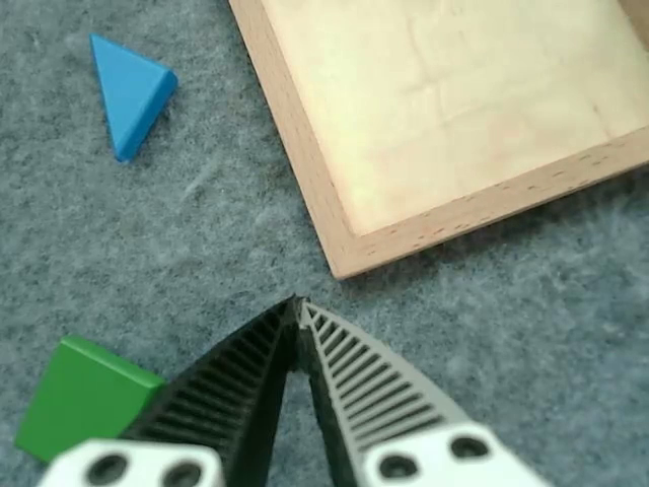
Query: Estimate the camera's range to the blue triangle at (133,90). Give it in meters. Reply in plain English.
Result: I'd estimate 0.150m.
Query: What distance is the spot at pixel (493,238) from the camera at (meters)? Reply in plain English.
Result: The spot at pixel (493,238) sits about 0.133m away.
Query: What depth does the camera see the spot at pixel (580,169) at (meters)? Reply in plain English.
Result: It's roughly 0.125m from the lens.
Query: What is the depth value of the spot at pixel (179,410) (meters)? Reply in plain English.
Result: Roughly 0.086m.
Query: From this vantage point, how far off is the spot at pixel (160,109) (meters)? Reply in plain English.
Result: Around 0.153m.
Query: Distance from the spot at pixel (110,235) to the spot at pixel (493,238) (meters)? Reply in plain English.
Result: I'd say 0.122m.
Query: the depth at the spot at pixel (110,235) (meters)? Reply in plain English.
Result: Roughly 0.152m.
